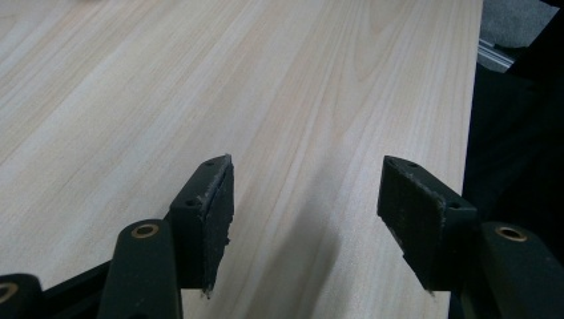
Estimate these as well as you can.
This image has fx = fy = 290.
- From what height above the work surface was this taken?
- It's 12.3 centimeters up.
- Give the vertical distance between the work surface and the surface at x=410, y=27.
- It's 0.0 centimeters up.
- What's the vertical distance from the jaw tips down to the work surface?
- I'd estimate 1.8 centimeters.
